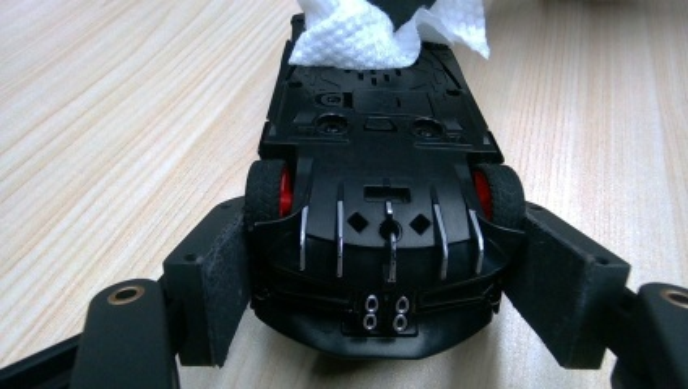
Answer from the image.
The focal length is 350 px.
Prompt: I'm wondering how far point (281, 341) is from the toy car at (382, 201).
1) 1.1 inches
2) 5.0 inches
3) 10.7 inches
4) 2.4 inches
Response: 4)

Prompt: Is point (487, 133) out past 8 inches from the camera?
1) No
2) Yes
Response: 1)

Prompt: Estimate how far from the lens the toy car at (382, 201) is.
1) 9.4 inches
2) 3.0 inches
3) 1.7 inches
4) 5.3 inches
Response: 2)

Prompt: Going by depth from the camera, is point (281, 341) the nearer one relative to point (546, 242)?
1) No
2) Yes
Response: 1)

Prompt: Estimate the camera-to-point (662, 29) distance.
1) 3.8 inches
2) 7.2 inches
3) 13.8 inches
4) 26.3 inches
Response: 2)

